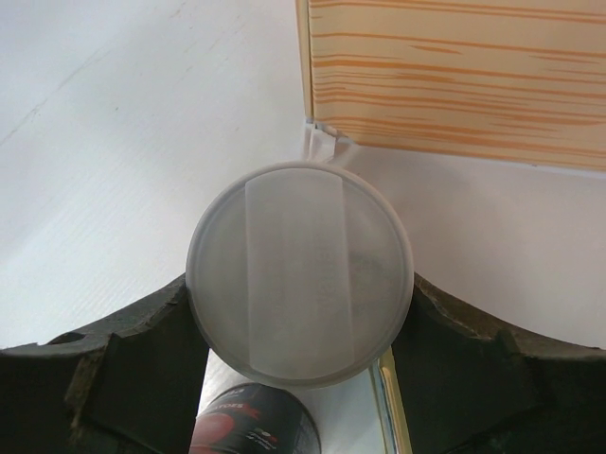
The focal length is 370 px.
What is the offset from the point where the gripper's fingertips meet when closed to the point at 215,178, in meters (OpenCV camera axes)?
(-0.057, -0.049, 0.092)

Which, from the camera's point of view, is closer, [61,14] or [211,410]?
[211,410]

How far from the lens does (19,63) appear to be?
269 millimetres

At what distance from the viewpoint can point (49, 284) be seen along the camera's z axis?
0.24 m

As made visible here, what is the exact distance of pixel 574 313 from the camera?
21.1cm

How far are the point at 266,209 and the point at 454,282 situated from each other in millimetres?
152

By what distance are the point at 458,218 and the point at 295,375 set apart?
0.528ft

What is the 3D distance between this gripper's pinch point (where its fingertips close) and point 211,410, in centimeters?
8.5

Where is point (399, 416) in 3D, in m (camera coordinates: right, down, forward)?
(0.041, 0.084, 0.161)

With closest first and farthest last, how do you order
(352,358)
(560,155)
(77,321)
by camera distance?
1. (352,358)
2. (560,155)
3. (77,321)

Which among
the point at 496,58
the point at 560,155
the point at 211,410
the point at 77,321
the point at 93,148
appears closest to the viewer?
the point at 496,58

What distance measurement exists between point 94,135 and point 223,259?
7.95 inches

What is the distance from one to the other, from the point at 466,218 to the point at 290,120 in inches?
5.06

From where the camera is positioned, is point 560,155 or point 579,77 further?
point 560,155

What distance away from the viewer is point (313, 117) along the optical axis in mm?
199

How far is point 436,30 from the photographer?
0.12 metres

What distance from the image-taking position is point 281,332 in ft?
0.35

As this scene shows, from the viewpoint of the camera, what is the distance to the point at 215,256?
0.11 metres

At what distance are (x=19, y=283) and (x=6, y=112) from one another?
0.12 metres

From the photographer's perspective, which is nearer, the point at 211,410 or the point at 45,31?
the point at 211,410

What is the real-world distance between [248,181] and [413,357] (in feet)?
0.24

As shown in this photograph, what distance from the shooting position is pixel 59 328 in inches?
9.06

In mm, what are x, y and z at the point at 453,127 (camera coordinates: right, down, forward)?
(74, -50, 185)

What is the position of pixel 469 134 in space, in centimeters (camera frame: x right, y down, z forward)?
(8.4, -4.8, 19.0)

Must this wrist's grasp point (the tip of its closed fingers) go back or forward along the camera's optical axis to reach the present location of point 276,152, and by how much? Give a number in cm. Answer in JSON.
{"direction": "forward", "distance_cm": 9.2}

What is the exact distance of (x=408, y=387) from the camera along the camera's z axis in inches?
4.45

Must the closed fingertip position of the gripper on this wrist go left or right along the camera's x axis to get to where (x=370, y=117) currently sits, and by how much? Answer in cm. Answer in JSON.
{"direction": "right", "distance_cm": 3.5}
